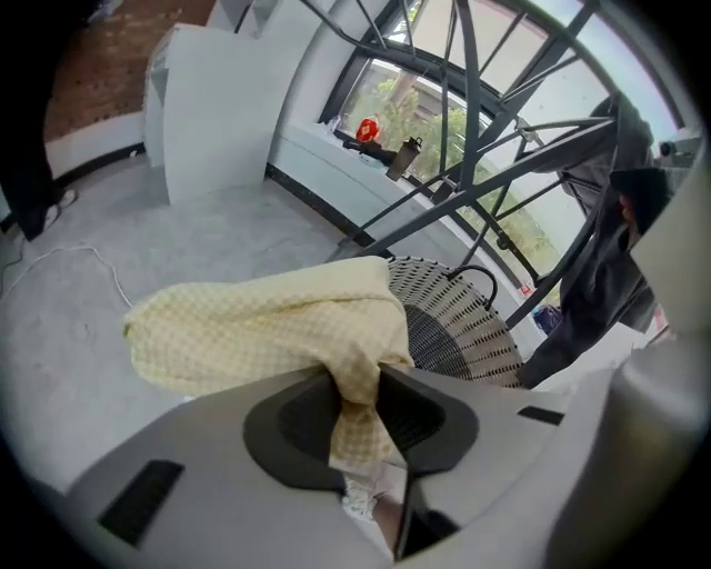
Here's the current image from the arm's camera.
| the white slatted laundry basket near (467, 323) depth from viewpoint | 36.6 cm |
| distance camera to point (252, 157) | 72.0 cm |
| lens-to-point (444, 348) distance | 41.9 cm |
